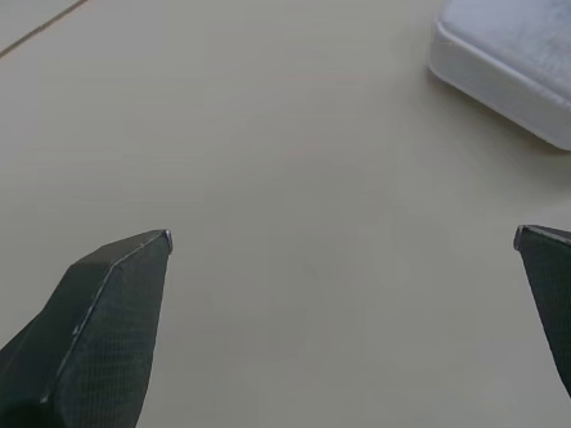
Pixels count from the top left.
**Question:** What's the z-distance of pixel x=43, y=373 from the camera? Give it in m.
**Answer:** From the viewpoint of this photo, pixel x=43, y=373 is 0.058 metres away.

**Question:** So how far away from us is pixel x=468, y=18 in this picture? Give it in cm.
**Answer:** Pixel x=468, y=18 sits 18.5 centimetres from the camera.

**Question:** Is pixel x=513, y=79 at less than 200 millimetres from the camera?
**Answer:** Yes

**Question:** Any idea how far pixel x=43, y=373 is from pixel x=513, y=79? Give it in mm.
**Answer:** A straight line from pixel x=43, y=373 to pixel x=513, y=79 would be 168 millimetres long.

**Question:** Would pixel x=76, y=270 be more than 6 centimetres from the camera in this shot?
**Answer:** Yes

